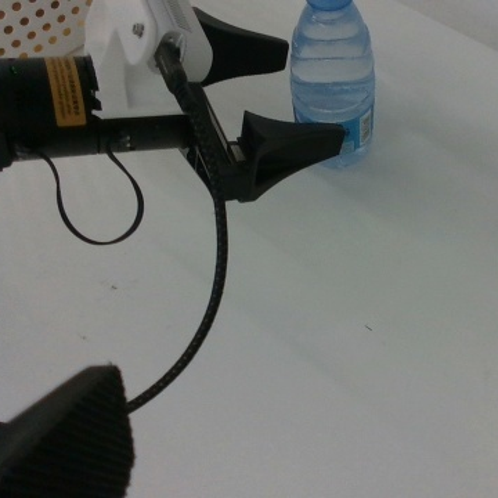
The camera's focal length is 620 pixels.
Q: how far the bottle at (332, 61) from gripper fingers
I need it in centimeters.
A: Approximately 37 centimeters.
